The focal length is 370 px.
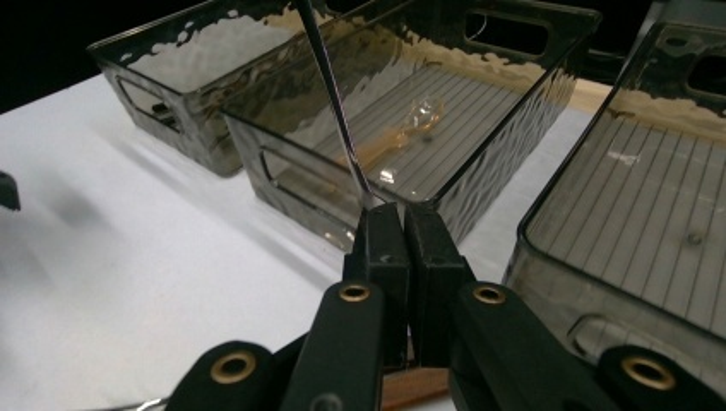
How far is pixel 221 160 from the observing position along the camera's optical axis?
0.285 metres

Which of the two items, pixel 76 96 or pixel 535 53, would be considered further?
pixel 76 96

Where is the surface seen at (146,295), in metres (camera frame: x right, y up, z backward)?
(-0.133, -0.054, -0.228)

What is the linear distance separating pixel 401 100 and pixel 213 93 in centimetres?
17.5

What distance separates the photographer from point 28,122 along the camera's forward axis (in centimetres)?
38.3

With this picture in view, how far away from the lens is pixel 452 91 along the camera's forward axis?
0.359 meters

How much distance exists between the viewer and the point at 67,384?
194mm

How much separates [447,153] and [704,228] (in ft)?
0.555

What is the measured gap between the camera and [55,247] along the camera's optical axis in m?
0.262

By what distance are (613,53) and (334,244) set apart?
176.5cm

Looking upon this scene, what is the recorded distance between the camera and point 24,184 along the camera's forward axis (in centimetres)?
31.3

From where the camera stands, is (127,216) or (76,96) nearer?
(127,216)

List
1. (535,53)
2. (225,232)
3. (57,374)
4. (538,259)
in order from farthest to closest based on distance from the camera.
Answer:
(535,53)
(225,232)
(57,374)
(538,259)

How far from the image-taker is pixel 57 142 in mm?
353

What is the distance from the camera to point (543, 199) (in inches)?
6.05

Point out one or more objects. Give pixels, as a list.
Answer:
- rod (334, 103)

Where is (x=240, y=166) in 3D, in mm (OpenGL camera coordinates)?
(-100, 33, -305)

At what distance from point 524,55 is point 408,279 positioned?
335mm
